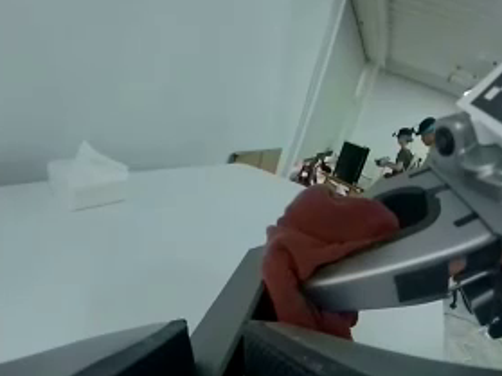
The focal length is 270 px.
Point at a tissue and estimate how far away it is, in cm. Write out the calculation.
Location: (90, 180)
Endpoints: (51, 182), (125, 167)
Span in the image = sqrt((125 - 51)^2 + (182 - 167)^2) = 76 px
Actual span ≈ 11.3 cm
Depth = focal length * actual span / span in the image = 270 * 11.3 / 76 = 40.1 cm
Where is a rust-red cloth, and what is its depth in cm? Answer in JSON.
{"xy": [322, 227], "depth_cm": 14.6}
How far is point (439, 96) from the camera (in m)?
3.75
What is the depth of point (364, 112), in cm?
435.6
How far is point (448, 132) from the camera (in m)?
0.13
